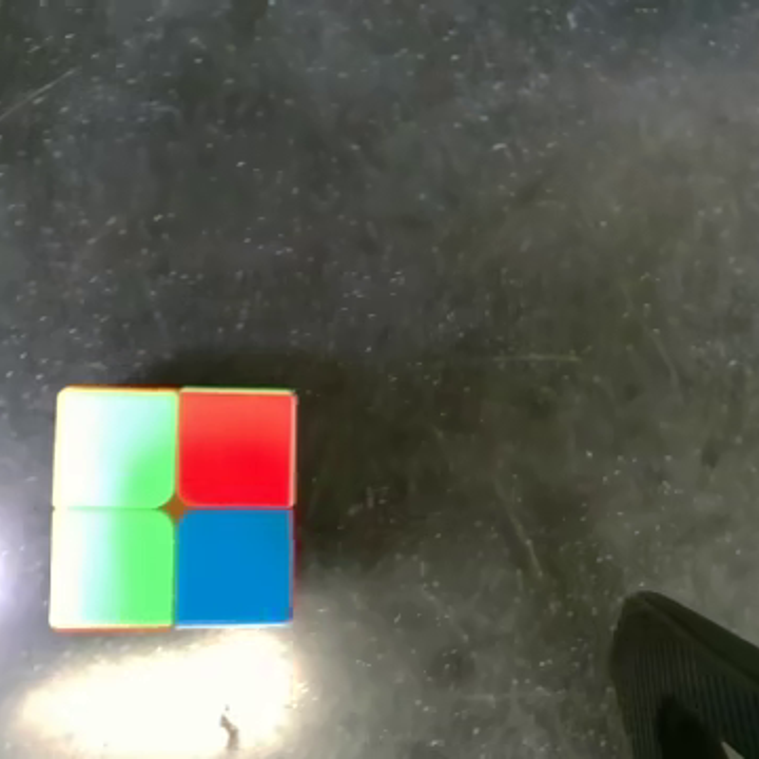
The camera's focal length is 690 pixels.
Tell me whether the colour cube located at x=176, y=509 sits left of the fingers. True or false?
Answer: true
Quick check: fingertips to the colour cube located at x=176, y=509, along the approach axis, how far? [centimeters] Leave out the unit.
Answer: 4.2
